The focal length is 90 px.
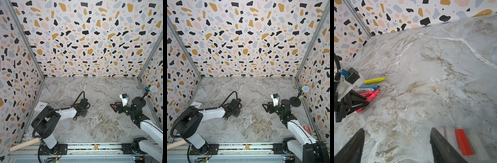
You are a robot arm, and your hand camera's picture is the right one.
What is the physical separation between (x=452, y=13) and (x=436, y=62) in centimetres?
26.9

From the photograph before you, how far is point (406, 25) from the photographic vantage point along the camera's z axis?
1.896 feet

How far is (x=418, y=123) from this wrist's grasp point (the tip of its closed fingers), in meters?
0.154

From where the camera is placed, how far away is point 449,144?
0.079 metres

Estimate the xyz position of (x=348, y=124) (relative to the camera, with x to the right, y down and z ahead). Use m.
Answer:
(-0.249, 0.150, 0.299)

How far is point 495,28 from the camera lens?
0.333 m

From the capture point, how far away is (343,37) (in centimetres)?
60.2

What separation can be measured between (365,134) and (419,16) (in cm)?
57.0

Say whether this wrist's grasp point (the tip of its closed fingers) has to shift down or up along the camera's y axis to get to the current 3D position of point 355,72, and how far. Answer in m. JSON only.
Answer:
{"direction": "up", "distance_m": 0.074}

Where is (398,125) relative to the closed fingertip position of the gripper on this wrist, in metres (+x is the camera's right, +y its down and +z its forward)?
(-0.030, 0.063, 0.155)

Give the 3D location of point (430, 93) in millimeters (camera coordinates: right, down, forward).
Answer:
(39, 33, 273)

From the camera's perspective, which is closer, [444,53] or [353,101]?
[353,101]

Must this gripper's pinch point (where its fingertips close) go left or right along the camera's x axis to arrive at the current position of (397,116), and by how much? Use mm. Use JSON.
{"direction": "left", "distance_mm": 36}

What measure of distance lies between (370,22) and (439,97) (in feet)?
2.464

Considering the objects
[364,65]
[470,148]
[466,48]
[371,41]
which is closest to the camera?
[470,148]

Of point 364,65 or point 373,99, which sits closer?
point 373,99

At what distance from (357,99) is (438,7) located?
0.507 metres

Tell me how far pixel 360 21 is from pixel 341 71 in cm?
67.7

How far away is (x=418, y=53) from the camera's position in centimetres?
39.1

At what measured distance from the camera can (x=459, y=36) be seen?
0.368 meters

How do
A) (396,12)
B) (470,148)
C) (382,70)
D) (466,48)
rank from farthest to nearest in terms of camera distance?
(396,12) → (382,70) → (466,48) → (470,148)

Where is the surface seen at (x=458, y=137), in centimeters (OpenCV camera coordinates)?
(7.9, 10.0, 19.3)

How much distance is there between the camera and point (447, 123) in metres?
0.222

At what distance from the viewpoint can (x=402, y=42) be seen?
0.485 m

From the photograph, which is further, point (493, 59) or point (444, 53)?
point (444, 53)

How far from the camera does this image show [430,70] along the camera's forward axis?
32.2 cm

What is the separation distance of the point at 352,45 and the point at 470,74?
81.0cm
